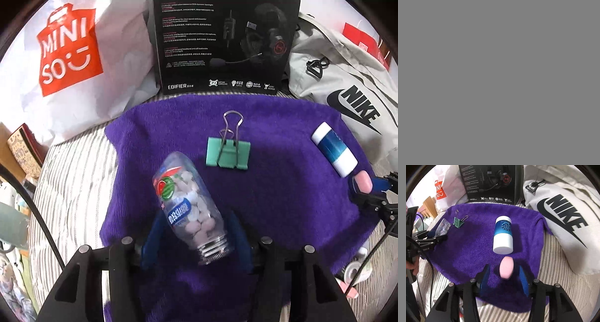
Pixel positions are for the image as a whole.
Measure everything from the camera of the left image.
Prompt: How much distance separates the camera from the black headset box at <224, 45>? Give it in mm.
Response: The depth is 155 mm.

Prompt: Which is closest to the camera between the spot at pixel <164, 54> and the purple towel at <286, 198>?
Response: Pretty sure it's the purple towel at <286, 198>.

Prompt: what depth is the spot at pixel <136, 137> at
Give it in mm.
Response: About 136 mm from the camera.

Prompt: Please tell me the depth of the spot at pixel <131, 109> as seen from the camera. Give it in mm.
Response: Approximately 149 mm.

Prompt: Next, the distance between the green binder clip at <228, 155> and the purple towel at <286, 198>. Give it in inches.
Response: Roughly 2.9 in.

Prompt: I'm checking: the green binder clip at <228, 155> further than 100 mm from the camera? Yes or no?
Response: Yes

